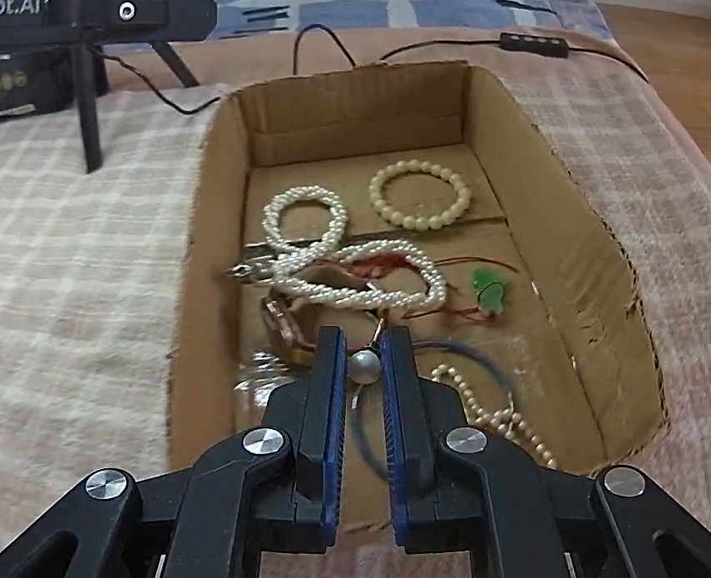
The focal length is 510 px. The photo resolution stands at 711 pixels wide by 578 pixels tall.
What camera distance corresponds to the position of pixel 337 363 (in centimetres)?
10.8

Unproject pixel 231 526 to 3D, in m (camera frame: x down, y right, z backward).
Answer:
(0.031, -0.016, -0.061)

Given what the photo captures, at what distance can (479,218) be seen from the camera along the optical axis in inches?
11.30

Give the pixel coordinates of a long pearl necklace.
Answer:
[366,277]

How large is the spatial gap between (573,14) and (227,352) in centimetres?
57.1

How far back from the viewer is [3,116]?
0.419 m

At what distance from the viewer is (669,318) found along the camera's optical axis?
0.764ft

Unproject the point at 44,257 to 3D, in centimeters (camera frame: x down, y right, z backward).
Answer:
(-1.4, -20.7, -29.7)

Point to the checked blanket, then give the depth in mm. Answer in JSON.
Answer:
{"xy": [41, 289], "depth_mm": 278}

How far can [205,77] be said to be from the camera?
435mm

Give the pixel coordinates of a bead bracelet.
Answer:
(420, 195)

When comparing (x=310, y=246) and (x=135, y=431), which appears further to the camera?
(x=310, y=246)

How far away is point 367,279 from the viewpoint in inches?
9.56

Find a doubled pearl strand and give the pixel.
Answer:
[305, 216]

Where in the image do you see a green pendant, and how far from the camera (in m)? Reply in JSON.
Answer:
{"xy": [491, 287], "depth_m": 0.252}

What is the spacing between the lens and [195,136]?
0.369m

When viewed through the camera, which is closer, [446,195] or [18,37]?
[18,37]

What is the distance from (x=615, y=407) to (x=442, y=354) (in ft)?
0.267

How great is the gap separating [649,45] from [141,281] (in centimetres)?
143.9

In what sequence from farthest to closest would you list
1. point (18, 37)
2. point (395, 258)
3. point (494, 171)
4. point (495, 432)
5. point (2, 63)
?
point (2, 63)
point (494, 171)
point (395, 258)
point (495, 432)
point (18, 37)

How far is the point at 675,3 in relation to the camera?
128.6 cm

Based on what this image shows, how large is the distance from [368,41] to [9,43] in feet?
1.434
